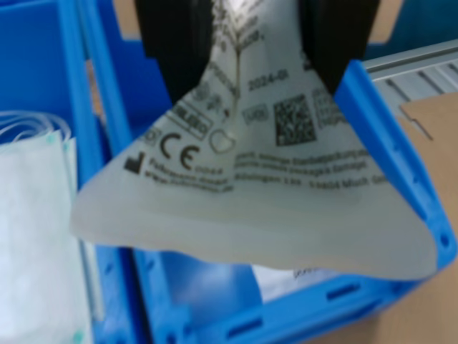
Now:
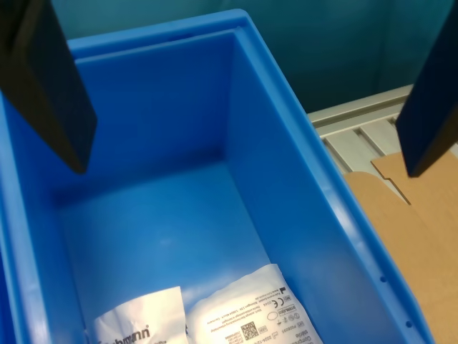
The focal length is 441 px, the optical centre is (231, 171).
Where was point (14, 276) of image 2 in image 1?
[115, 132]
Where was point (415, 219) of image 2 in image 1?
[437, 151]
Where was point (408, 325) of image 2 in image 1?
[415, 181]
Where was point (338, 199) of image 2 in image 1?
[362, 92]
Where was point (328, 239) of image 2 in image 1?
[354, 128]
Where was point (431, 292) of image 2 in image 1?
[448, 207]
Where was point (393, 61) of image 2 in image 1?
[424, 26]
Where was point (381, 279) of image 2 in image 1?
[395, 149]
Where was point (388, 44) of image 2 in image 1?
[420, 8]
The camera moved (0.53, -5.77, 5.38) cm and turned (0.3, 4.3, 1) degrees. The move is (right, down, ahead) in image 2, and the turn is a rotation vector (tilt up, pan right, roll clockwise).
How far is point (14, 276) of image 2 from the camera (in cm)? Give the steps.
Match in image 1: (115, 132)
Lens distortion: small
Corrected for the turn = (115, 132) rotated by (-0.3, -4.3, -1) degrees = (78, 136)
Shift in y = 136 - 276 = -140 px
Pixels from centre = 136 - 171 = -35 px
Depth = (focal length × move down - pixels from centre × move ahead) / shift = (441 × (-5.77) - (-35) × 5.38) / (-140) = (-2544.57 - (-188.3)) / (-140) = -2356.27 / (-140) = 16.8 cm
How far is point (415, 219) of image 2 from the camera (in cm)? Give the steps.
Match in image 1: (437, 151)
Lens distortion: small
Corrected for the turn = (437, 151) rotated by (-0.3, -4.3, -1) degrees = (398, 151)
Shift in y = 151 - 219 = -68 px
Pixels from centre = 151 - 171 = -20 px
Depth = (focal length × move down - pixels from centre × move ahead) / shift = (441 × (-5.77) - (-20) × 5.38) / (-68) = (-2544.57 - (-107.6)) / (-68) = -2436.97 / (-68) = 35.8 cm
